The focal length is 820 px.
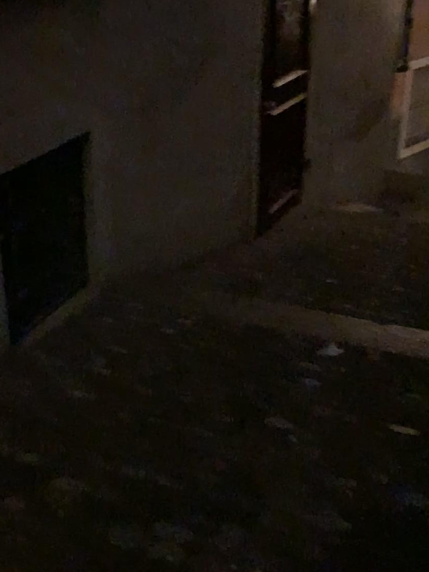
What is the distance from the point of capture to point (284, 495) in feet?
7.59

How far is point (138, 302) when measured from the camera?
3.86m

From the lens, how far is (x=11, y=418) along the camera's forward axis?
2.63 meters

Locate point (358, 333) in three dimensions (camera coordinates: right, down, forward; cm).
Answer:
(63, 21, 361)

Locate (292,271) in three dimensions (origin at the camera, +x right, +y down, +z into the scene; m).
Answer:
(0.44, -0.08, 4.61)

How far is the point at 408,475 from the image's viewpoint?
2464mm

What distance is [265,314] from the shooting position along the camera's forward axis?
381 centimetres

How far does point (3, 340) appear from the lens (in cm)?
320

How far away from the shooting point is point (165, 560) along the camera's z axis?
1.99 meters

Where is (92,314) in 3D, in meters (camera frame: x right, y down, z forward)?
(-0.55, 0.13, 3.68)

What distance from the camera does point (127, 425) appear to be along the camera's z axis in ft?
8.70

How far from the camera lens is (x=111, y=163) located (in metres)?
3.91
